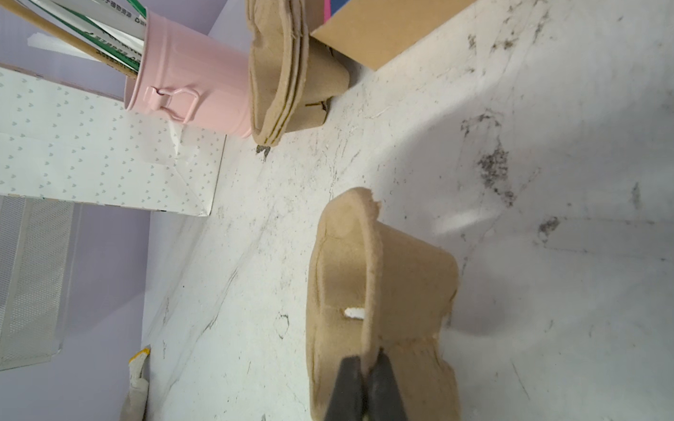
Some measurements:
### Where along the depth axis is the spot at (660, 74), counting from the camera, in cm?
Roughly 10.5 centimeters from the viewpoint.

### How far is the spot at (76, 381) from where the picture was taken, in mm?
Maybe 653 millimeters.

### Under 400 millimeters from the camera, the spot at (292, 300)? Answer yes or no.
yes

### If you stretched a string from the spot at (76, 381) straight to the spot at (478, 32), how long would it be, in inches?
Somewhere around 32.8 inches.

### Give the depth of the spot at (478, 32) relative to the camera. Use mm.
Depth: 162 millimeters.

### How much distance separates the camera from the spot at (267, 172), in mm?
Roughly 335 millimeters from the viewpoint.

